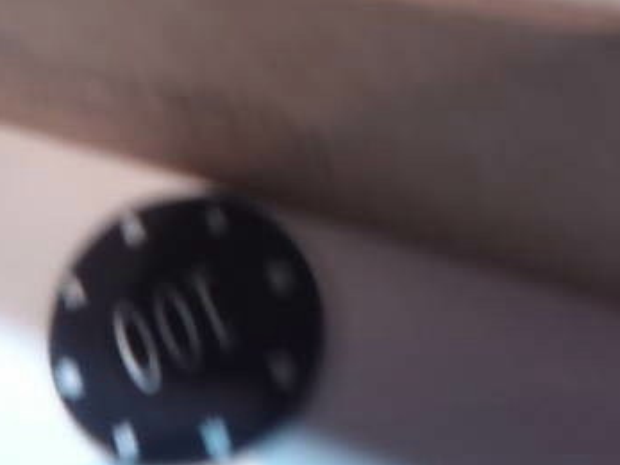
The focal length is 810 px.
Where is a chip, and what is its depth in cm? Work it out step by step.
Location: (186, 328)
Endpoints: (50, 331), (324, 331)
Span in the image = 324 - 50 = 274 px
Real span: about 3.8 cm
Depth = focal length * real span / span in the image = 810 * 3.8 / 274 = 11.2 cm
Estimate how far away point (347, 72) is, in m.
0.059
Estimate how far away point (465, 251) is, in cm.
9.8
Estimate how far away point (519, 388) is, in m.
0.097
